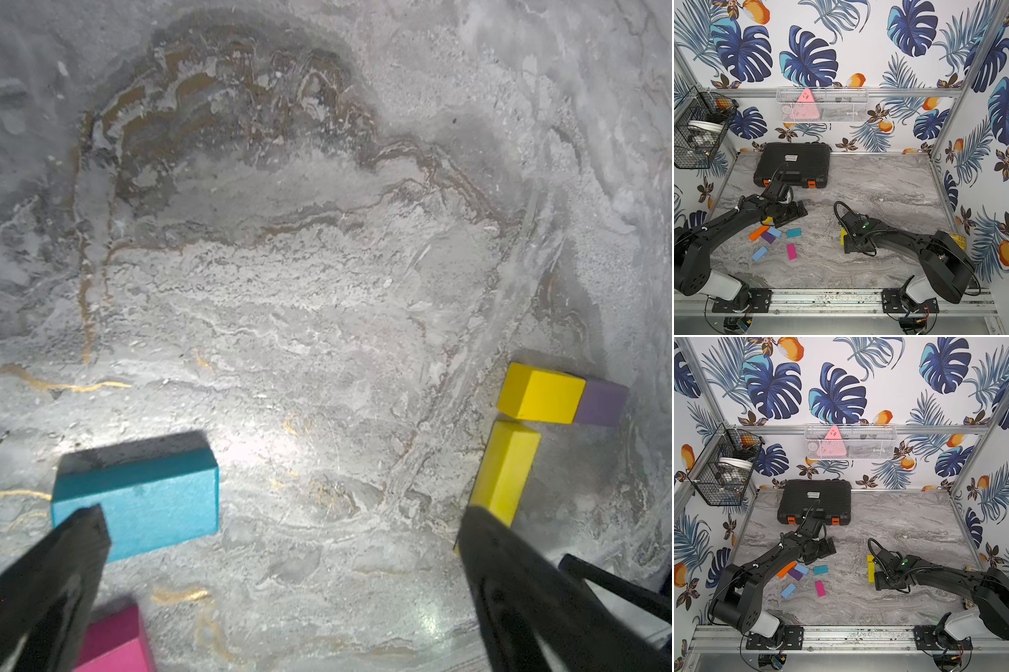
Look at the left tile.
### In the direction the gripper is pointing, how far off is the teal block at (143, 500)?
35 millimetres

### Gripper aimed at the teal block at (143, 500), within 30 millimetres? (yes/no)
no

